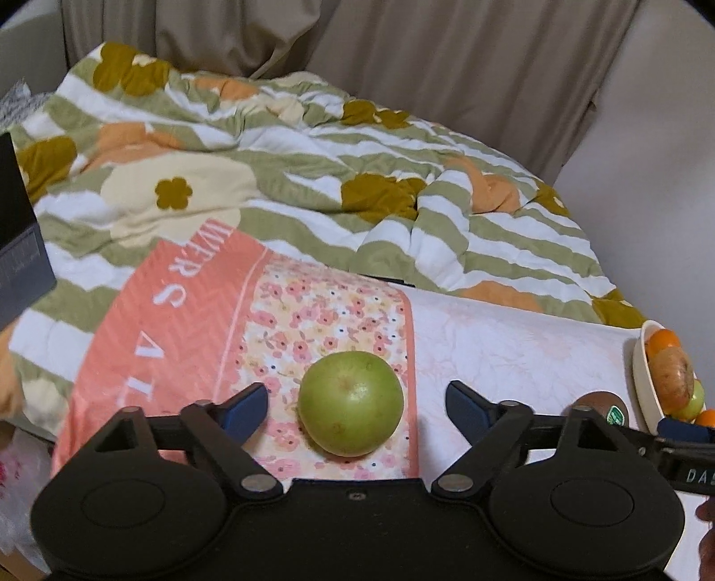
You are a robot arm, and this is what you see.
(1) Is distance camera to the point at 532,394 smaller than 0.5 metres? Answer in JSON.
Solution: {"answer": true}
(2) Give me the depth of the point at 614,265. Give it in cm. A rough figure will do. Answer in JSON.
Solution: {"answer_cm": 86}
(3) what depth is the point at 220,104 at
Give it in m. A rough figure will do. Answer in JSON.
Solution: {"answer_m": 0.65}
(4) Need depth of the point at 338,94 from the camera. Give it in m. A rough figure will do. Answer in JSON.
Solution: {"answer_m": 0.90}
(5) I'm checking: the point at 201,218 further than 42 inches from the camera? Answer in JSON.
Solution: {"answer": false}
